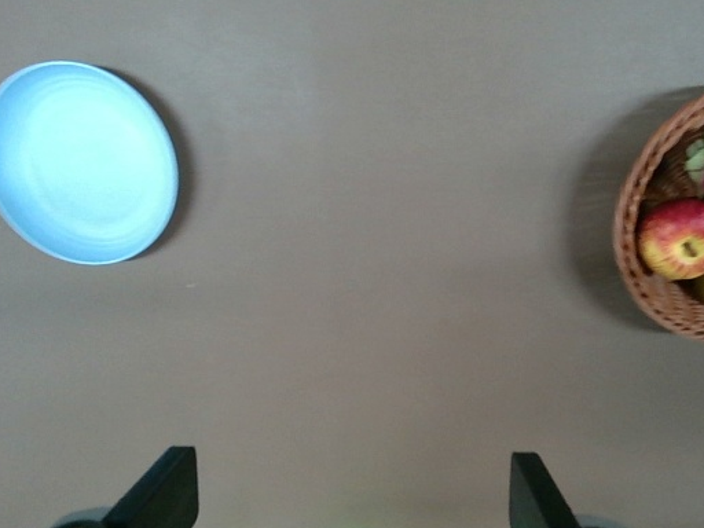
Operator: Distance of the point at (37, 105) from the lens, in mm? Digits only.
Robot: 554
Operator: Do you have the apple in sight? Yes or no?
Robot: Yes.
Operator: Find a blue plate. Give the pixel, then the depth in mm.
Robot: (79, 161), 567 millimetres
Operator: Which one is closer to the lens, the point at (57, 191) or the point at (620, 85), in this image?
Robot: point at (620, 85)
